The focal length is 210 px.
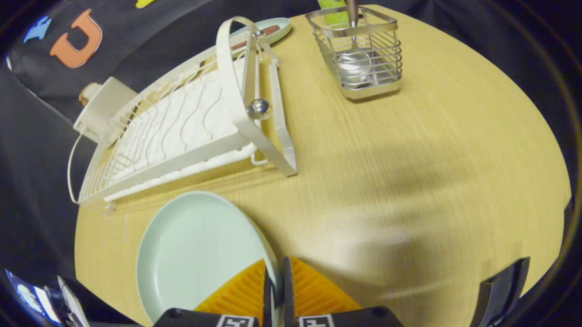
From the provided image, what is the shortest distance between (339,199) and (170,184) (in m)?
0.22

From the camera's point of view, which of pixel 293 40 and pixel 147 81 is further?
pixel 147 81

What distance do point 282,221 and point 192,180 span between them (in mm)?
135

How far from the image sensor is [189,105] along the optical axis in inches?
12.56

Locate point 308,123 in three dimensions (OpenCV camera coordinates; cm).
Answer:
(1.9, -4.9, 21.5)

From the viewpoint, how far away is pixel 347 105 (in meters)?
0.21

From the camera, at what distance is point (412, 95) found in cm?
18.9

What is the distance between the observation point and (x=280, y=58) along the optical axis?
32.3 centimetres

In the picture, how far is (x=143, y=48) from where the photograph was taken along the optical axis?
0.50 metres

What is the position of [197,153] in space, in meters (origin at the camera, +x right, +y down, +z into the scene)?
(-0.076, -0.010, 0.156)

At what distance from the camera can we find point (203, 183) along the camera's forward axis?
22.3 centimetres

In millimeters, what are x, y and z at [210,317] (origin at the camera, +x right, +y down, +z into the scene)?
(-32, 71, 56)

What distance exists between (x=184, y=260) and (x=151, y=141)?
25.8cm

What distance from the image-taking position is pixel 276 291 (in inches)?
3.96

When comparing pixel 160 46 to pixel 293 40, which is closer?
pixel 293 40

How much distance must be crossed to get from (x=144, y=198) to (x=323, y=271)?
0.946ft

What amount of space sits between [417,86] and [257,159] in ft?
0.69

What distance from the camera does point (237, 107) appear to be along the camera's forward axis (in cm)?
12.0

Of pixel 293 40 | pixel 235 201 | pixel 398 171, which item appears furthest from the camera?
pixel 293 40

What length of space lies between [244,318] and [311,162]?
152 mm

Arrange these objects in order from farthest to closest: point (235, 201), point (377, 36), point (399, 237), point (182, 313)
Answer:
1. point (377, 36)
2. point (235, 201)
3. point (399, 237)
4. point (182, 313)

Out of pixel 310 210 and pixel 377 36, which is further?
pixel 377 36

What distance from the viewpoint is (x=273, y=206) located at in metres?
0.17
